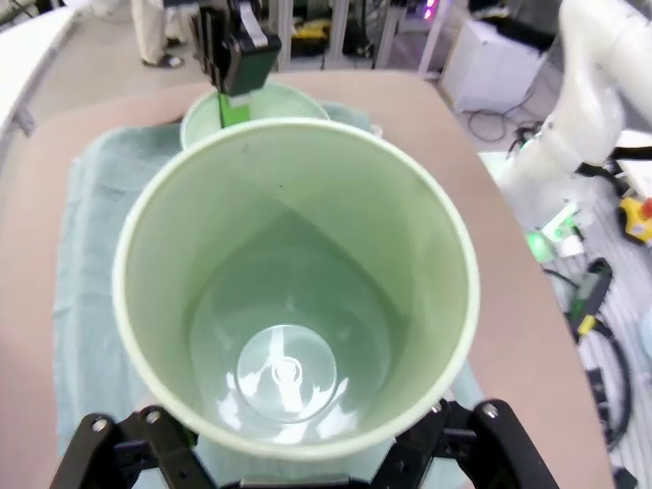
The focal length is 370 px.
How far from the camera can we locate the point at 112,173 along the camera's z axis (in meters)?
0.34

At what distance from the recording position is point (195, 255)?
128 mm

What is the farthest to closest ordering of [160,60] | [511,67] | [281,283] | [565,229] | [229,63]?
[160,60] > [511,67] > [565,229] > [229,63] > [281,283]

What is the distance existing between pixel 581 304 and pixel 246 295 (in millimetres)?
518

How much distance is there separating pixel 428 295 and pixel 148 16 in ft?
7.48

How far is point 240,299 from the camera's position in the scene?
0.547ft

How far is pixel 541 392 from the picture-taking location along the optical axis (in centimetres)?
28.3

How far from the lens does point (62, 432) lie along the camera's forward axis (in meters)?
0.22

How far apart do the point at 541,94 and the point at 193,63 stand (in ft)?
8.15

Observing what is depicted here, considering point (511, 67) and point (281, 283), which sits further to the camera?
point (511, 67)

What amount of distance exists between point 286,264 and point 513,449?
118 mm

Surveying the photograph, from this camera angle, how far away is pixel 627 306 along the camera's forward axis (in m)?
0.51

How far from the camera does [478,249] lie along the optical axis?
0.36m

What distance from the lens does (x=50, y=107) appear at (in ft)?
5.70

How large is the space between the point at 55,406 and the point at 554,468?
17.31 inches

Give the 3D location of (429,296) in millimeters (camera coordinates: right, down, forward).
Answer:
(36, 15, 116)

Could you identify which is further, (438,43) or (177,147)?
(438,43)

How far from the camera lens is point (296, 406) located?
170mm

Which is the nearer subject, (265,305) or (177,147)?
(265,305)

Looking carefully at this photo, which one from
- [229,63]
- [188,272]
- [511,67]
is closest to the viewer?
[188,272]

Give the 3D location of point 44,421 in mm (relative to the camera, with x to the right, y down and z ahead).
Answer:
(-230, 142, 226)

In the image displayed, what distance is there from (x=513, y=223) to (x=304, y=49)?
1808 mm

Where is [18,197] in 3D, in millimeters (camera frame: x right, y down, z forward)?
(-360, -66, 337)
